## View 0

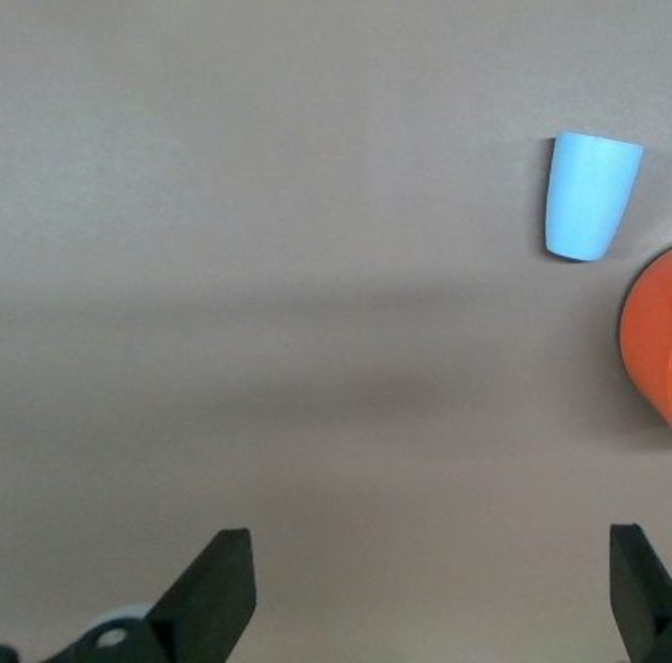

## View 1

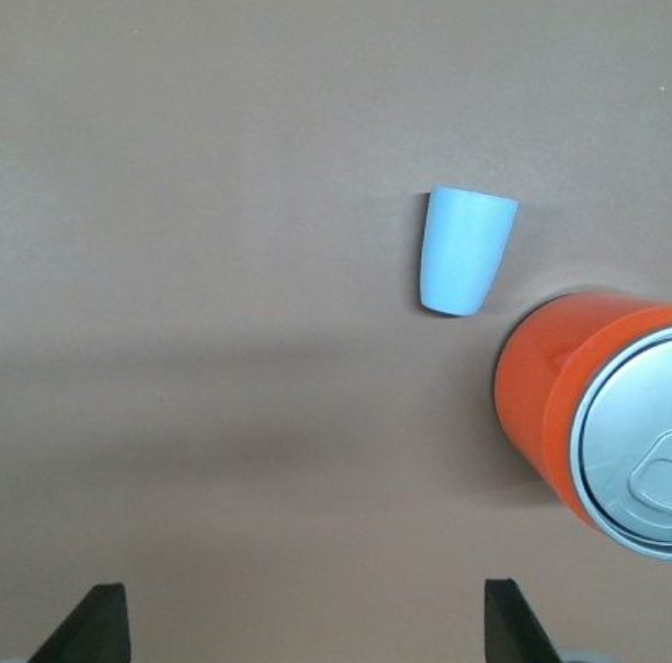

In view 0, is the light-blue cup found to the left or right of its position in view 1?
right
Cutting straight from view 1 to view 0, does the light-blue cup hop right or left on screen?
right
